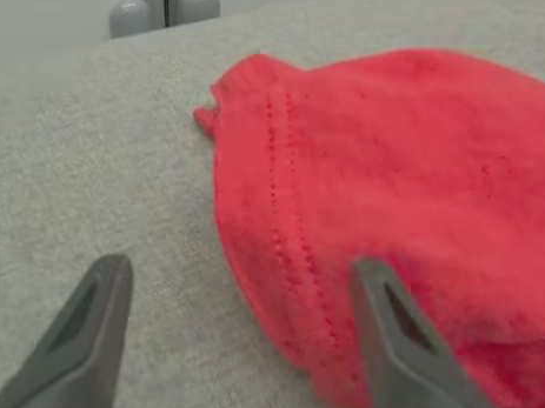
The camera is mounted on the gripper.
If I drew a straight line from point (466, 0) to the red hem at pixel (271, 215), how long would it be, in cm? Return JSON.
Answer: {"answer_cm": 20.1}
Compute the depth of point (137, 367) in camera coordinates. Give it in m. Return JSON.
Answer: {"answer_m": 0.118}
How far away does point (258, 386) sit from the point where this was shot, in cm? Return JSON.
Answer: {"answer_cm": 11.7}
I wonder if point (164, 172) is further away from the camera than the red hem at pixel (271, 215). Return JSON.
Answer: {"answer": true}
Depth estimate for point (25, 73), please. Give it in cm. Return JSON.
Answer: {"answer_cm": 20.8}
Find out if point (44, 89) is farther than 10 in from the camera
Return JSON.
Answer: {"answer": false}
